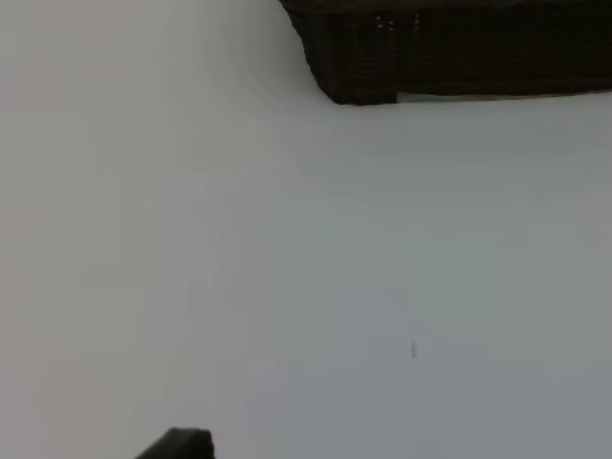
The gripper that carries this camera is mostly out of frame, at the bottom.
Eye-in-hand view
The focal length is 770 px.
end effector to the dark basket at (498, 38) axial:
0.42 m
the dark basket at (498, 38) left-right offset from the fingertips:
right by 0.05 m
